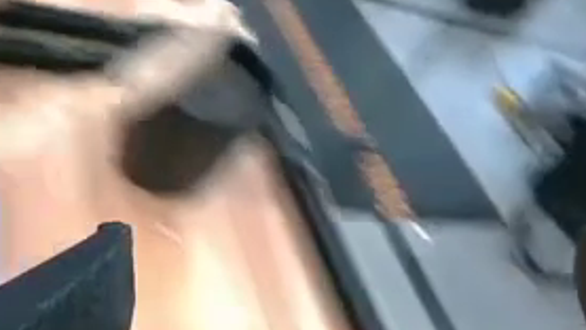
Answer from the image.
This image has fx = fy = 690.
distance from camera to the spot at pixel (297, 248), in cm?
I'd estimate 55.6 cm.
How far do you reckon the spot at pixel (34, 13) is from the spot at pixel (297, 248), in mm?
Somewhere around 304 mm.
